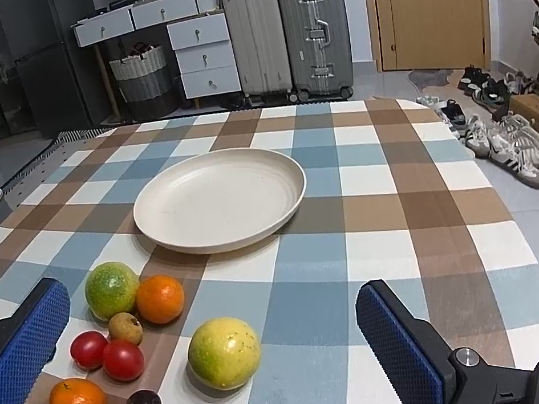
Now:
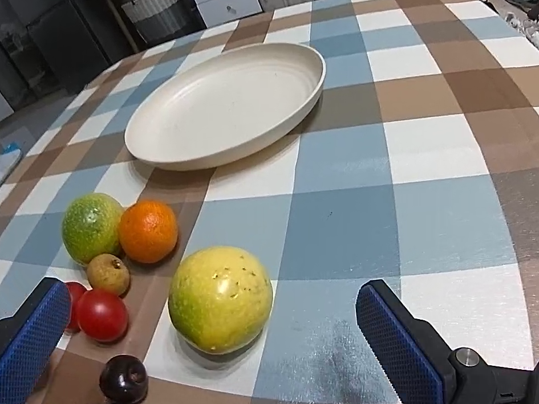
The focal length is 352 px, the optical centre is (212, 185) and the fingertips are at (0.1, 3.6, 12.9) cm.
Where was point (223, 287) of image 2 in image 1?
[232, 344]
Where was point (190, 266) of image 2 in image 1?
[211, 329]
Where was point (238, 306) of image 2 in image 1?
[243, 357]
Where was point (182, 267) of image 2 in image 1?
[205, 329]
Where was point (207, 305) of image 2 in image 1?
[223, 355]
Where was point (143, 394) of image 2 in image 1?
out of view
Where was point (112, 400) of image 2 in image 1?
out of view
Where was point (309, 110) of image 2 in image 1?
[290, 217]
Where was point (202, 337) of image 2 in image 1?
[217, 377]
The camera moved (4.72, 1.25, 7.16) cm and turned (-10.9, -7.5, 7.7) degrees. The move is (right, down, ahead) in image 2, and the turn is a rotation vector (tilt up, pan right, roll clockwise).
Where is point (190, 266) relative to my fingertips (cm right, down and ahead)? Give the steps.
Same point in image 1: (211, 329)
Lens distortion: small
With the camera's turn undone = (211, 329) rotated by (10.9, 7.5, -7.7) degrees = (270, 253)
Shift in x = 270 - 190 = 80 px
Pixels from centre = 270 - 212 = 58 px
Depth = (focal length · move right - pixels from centre · move ahead) / shift = (352 · 4.72 - 58 · 7.16) / 80 = (1661.44 - 415.28) / 80 = 1246.16 / 80 = 15.6 cm
Right of the camera = (x - centre x) · depth / focal length = (190 - 212) · 15.6 / 352 = -1.0 cm
Down from the camera = (y - centre y) · depth / focal length = (266 - 185) · 15.6 / 352 = 3.6 cm
From the fingertips = (right, down, depth) - fingertips = (-1.0, 3.6, 15.6) - (0.1, 3.6, 12.9) = (-1.1, 0.0, 2.7) cm
If I closed now, would that point be between the fingertips? no
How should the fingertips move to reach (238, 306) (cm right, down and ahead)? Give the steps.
Same point in image 1: (243, 357)
Lens distortion: large, but it has little effect on this depth
With the camera's turn undone = (243, 357) rotated by (10.9, 7.5, -7.7) degrees = (304, 275)
Shift in x = 304 - 238 = 66 px
Pixels from centre = 304 - 212 = 92 px
Depth = (focal length · move right - pixels from centre · move ahead) / shift = (352 · 4.72 - 92 · 7.16) / 66 = (1661.44 - 658.72) / 66 = 1002.72 / 66 = 15.2 cm
Right of the camera ≈ 1.2 cm
Down from the camera ≈ 5.5 cm
From the fingertips = (right, down, depth) - fingertips = (1.2, 5.5, 15.2) - (0.1, 3.6, 12.9) = (1.1, 1.9, 2.3) cm
If I closed now, would that point be between the fingertips? no
